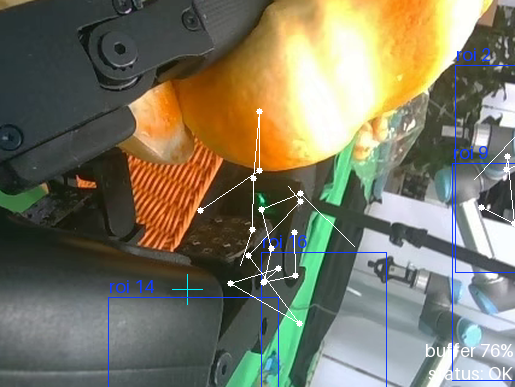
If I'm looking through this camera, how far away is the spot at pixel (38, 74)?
0.2ft
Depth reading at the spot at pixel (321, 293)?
4.0ft
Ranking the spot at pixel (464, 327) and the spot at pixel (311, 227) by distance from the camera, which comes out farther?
the spot at pixel (464, 327)
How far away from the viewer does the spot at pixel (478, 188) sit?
5.2ft
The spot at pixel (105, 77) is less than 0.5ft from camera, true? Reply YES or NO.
YES
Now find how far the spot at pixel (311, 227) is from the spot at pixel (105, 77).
3.0ft
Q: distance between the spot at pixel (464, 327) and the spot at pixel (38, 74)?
4.9ft
